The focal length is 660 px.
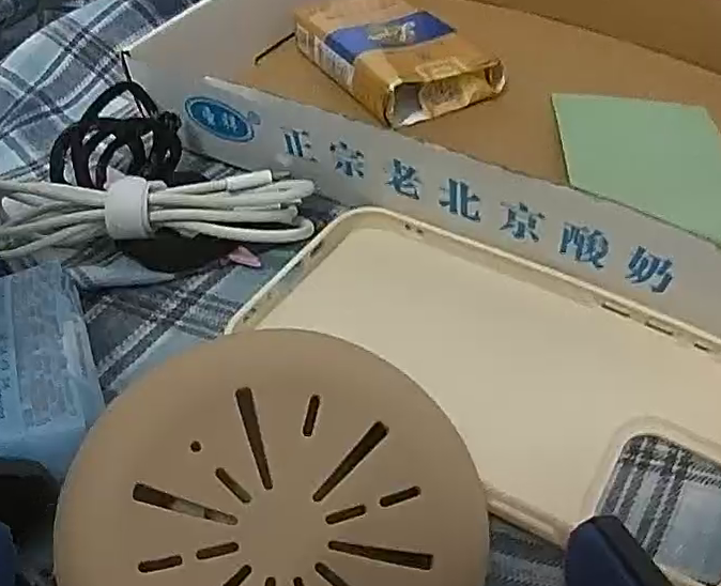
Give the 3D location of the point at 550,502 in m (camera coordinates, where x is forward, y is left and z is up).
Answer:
(0.138, -0.043, -0.046)

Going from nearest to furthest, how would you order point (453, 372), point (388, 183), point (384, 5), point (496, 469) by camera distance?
point (496, 469)
point (453, 372)
point (388, 183)
point (384, 5)

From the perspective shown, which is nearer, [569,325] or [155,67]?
[569,325]

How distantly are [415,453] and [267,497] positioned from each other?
2.8 cm

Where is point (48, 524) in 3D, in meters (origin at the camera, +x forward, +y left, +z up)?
(0.125, 0.067, -0.050)

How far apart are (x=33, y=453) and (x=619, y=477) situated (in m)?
0.132

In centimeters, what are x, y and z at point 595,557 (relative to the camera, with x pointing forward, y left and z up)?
(9.7, -4.0, -4.3)

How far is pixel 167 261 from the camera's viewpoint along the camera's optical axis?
0.195 metres

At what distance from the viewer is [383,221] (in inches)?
7.95

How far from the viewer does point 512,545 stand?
13.2 centimetres

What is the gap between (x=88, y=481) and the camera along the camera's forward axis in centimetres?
10.5

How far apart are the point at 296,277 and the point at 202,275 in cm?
3.2

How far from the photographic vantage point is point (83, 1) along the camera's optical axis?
14.26 inches

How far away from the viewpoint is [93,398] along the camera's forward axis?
5.52 inches

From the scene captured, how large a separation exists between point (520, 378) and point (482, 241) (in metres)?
0.044

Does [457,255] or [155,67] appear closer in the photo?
[457,255]

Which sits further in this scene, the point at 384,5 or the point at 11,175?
the point at 384,5

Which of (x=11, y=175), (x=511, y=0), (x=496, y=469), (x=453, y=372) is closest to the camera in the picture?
(x=496, y=469)

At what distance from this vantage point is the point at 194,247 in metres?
0.197

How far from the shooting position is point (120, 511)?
0.103 m

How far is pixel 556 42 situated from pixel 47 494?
0.280 metres

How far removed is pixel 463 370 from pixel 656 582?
87 millimetres

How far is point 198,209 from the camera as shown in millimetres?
195
